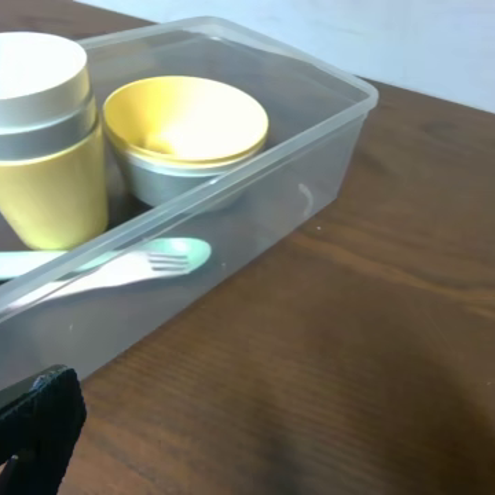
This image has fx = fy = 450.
Seen from the wrist camera, the pale round cup near (4, 80) is offset from the fingertips by one hundred forty-nine millimetres to the left.
In the tool frame, the up-or-down offset from the tool line to the pale round cup near (4, 80) is fifty-four millimetres up.
The along-axis distance from the fingertips to the pale round cup near (4, 80) works out to one hundred seventy-two millimetres.
